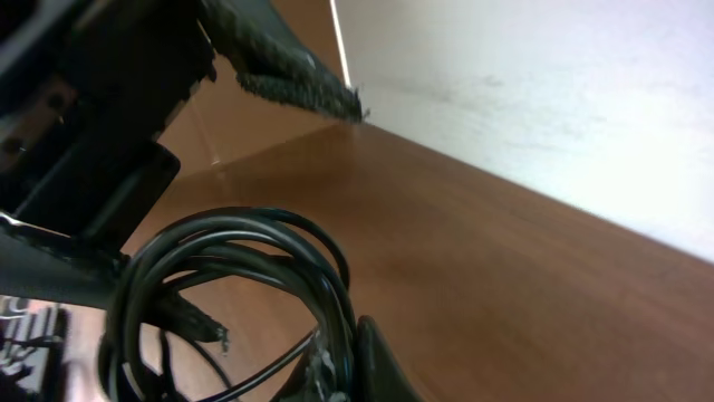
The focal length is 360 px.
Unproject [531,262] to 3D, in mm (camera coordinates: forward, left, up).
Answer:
(488, -241, -84)

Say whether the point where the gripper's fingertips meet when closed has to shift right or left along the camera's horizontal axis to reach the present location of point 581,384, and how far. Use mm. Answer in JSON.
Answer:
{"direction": "right", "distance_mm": 219}

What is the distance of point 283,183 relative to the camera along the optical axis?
80.9cm

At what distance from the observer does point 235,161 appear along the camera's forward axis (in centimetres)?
96.2

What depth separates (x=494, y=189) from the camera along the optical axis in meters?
0.65

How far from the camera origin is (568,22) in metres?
0.48

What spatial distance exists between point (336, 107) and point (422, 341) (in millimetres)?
346

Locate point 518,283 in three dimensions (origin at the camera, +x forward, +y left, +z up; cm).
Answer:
(46.4, -21.1, -10.6)

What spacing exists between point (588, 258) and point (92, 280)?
1.771ft

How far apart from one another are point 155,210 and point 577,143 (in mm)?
819

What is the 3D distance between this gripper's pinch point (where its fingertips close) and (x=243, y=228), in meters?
0.04

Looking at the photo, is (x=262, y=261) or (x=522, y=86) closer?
(x=262, y=261)

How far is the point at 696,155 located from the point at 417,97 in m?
0.51

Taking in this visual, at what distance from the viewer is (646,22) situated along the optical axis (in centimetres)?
40.9

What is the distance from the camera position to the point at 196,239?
0.11m

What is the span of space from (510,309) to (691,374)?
162 millimetres

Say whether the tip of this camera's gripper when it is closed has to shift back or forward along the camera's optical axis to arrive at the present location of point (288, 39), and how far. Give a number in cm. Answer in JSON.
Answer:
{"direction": "forward", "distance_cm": 4.1}

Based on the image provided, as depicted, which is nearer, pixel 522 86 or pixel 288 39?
pixel 288 39

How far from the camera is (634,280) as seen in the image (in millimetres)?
436

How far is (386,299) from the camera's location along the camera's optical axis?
0.47 metres

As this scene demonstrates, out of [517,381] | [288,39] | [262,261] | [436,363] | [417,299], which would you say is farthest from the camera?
[417,299]

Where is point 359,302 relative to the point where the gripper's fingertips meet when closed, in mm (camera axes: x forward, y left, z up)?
(384, -8, -99)

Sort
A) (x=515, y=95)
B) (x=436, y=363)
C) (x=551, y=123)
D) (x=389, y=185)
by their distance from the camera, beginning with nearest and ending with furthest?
1. (x=436, y=363)
2. (x=551, y=123)
3. (x=515, y=95)
4. (x=389, y=185)

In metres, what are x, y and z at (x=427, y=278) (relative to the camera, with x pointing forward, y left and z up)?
(0.496, -0.101, -0.107)

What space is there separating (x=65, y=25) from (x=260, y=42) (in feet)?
0.21

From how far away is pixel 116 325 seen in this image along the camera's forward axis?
11.1 cm

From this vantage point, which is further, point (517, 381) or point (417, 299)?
point (417, 299)
